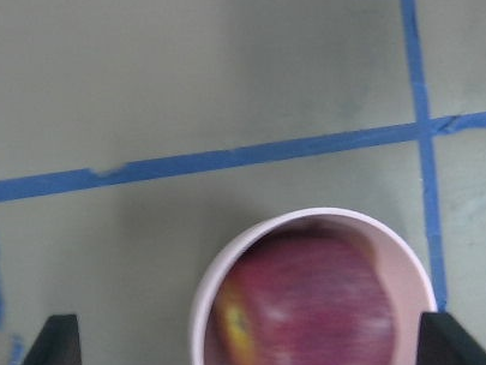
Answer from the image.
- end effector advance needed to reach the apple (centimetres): 7.5
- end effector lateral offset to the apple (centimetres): 2.7 to the right
